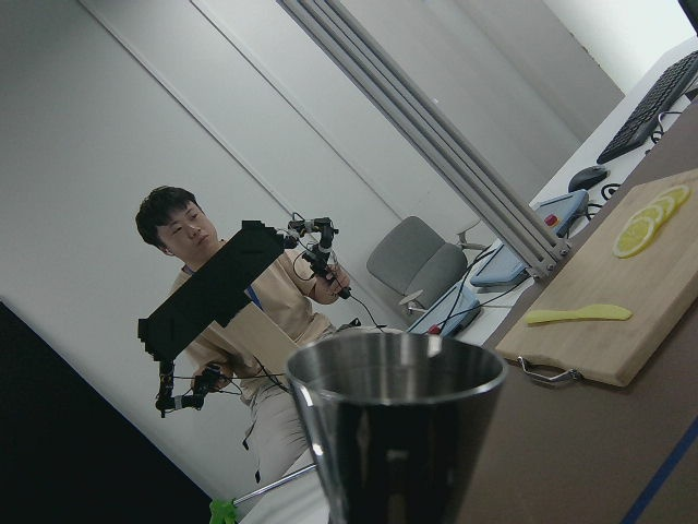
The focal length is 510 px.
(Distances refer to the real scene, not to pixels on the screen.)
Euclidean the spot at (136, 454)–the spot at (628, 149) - 7.5 ft
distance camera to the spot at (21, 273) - 7.7 ft
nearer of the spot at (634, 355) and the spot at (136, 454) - the spot at (634, 355)
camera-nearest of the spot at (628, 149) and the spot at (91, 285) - the spot at (628, 149)
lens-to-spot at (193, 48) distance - 8.7 ft
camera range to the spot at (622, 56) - 7.5 ft
